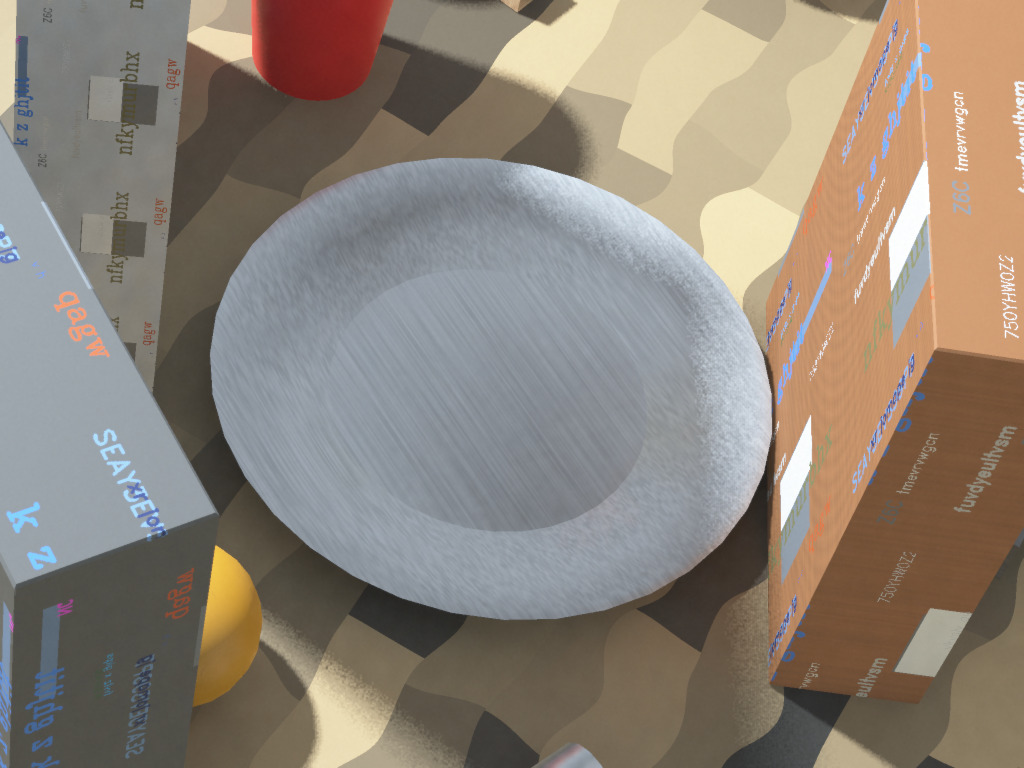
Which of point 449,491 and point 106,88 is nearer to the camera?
point 106,88

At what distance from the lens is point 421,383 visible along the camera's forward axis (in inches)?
40.05

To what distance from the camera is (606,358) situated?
1040 millimetres

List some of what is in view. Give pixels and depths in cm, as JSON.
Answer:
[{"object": "plate", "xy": [491, 388], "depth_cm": 102.2}]

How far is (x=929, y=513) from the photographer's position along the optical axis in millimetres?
872

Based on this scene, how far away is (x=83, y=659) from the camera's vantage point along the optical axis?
0.655 metres

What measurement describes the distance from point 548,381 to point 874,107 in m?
0.180

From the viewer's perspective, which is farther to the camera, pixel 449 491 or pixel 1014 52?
pixel 449 491

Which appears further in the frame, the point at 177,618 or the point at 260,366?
the point at 260,366

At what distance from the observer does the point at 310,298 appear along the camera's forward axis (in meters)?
1.025

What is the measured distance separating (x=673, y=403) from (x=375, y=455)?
122 mm

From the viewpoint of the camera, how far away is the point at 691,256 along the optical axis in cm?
106.0

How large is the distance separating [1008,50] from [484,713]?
0.297 m

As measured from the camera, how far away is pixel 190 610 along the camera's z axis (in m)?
0.664

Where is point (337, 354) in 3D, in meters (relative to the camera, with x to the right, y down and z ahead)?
(-0.068, -0.011, 1.019)

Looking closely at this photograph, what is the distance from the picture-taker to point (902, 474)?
855mm

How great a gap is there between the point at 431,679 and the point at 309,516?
75mm

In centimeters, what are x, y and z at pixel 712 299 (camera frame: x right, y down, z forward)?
(8.0, -3.4, 105.0)
